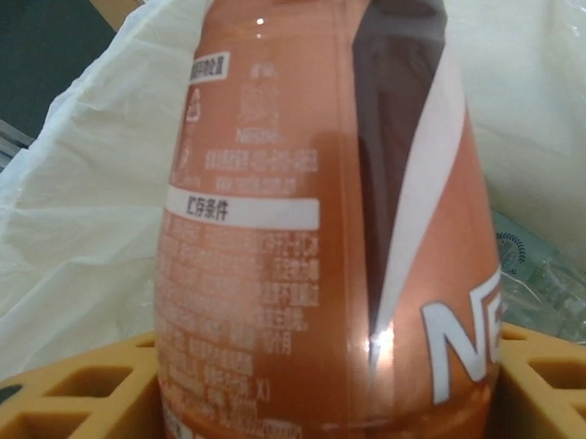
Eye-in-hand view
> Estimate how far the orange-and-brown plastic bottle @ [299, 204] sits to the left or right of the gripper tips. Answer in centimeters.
Should be 0.4 cm left.
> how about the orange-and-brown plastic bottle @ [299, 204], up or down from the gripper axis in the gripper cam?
Needs to go up.
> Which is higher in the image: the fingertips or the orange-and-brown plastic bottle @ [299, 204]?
The orange-and-brown plastic bottle @ [299, 204] is higher in the image.
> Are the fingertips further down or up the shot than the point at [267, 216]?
In the shot, the fingertips appear further down.
